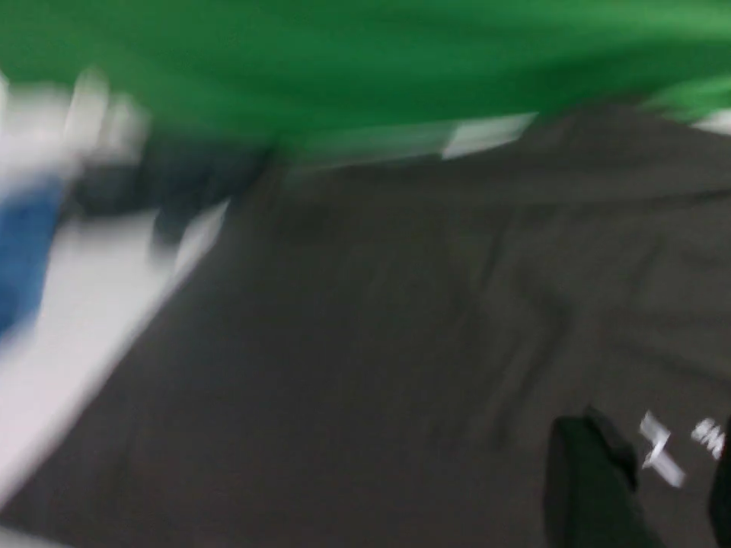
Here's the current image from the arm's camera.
Roughly how much farther back than pixel 641,263 is pixel 129,205? Tell me briefly.
=> 0.312 m farther.
I want to know how far pixel 129,205 is from pixel 182,415. Tell me briefly.
=> Best guess: 0.356 m.
If I'm looking through this camera, how far away is pixel 349,412? Tell me briefly.
=> Looks like 0.487 m.
closer to camera: pixel 67,129 or pixel 164,438? Tell me briefly.
=> Going with pixel 164,438.
